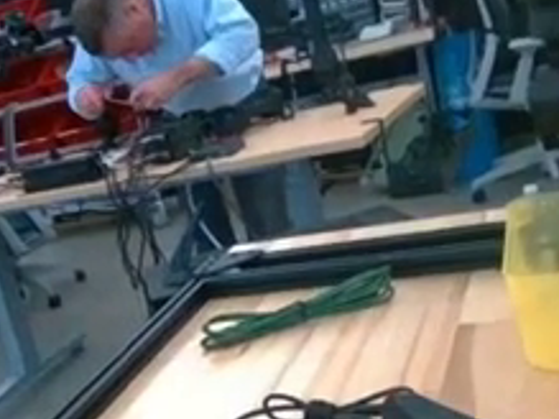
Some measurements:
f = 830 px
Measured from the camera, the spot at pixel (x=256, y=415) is 1.9 feet away.
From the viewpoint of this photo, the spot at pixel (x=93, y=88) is 8.5 feet away.
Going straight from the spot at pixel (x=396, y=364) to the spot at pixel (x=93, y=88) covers 7.0 feet.
